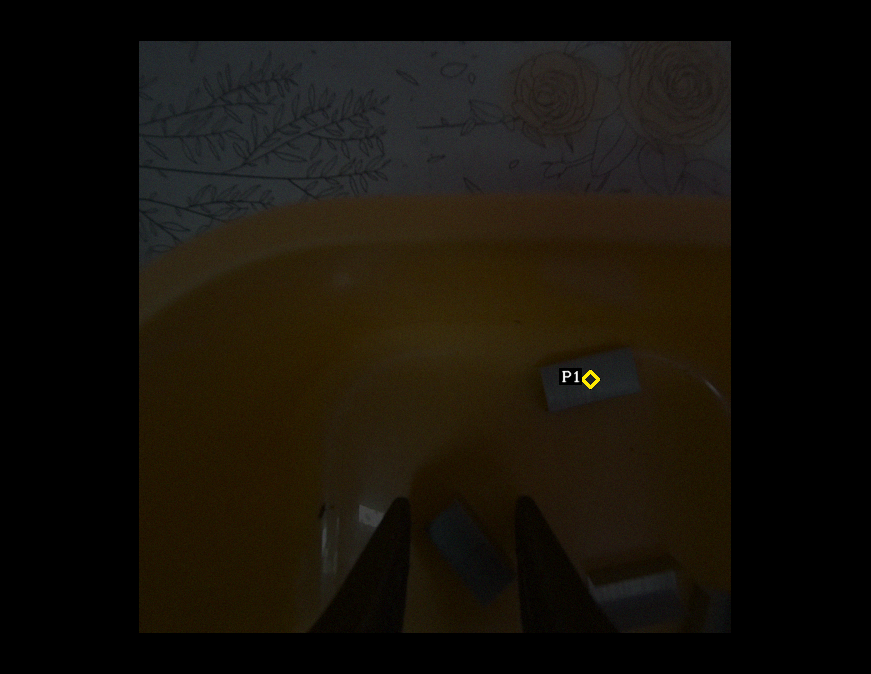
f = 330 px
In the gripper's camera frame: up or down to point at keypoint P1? up
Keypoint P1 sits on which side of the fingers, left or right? right
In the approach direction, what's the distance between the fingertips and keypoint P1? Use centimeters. 1.7 centimeters
